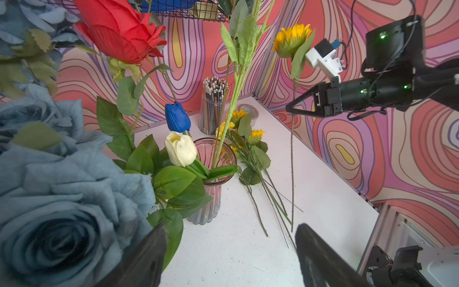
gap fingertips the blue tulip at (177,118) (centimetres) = 17
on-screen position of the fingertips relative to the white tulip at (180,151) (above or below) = below
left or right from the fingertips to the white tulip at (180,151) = left
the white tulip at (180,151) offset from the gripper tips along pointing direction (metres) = 0.09
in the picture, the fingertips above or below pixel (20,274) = above
